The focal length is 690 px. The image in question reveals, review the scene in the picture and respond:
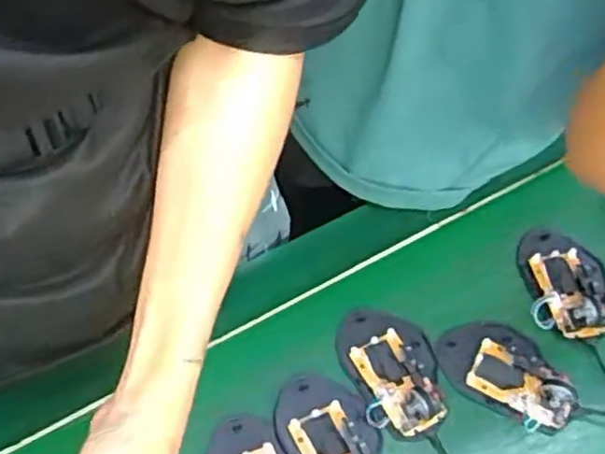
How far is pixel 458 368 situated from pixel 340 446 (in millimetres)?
121

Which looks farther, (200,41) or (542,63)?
(542,63)

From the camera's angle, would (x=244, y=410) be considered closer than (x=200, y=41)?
No

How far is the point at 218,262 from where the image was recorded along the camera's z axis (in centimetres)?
35.9

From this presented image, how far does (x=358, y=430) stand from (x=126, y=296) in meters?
0.215

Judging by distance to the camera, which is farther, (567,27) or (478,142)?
(478,142)

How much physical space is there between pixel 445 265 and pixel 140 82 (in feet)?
1.145

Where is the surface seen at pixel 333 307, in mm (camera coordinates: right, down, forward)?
(26, 68, 578)

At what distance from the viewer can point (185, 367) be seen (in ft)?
1.132

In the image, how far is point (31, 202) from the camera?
329 millimetres

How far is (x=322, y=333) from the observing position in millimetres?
564

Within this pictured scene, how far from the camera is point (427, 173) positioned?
60.5 centimetres

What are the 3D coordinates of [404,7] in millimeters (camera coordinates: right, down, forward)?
(69, -148, 476)

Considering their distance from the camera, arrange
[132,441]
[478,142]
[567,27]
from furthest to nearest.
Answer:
[478,142], [567,27], [132,441]

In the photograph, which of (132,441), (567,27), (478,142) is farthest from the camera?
(478,142)

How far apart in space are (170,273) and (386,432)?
0.250m

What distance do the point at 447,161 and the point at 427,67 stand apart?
0.348 feet

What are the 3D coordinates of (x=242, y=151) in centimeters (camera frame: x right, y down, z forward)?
(-3.2, -4.0, 36.8)

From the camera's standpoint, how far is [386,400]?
1.750 feet

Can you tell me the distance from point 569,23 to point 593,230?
0.263m

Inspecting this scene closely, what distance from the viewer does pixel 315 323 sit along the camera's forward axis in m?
0.568

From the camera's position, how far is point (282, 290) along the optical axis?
591mm

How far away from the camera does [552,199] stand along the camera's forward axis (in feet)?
2.154
